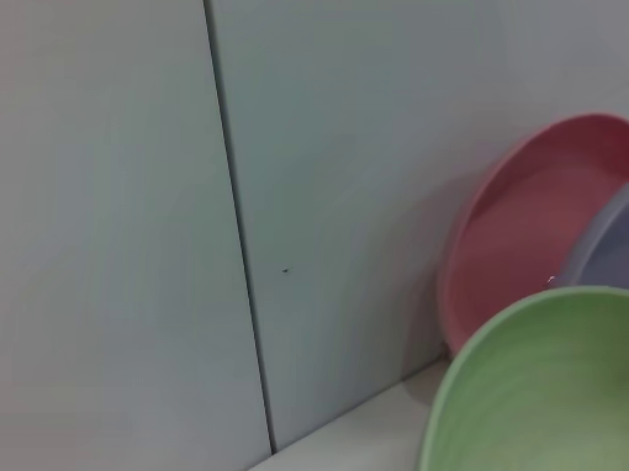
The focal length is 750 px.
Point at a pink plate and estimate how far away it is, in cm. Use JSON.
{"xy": [532, 221], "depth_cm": 51.1}
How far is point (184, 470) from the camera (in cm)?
47.3
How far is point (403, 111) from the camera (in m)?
0.460
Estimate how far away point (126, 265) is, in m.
0.394
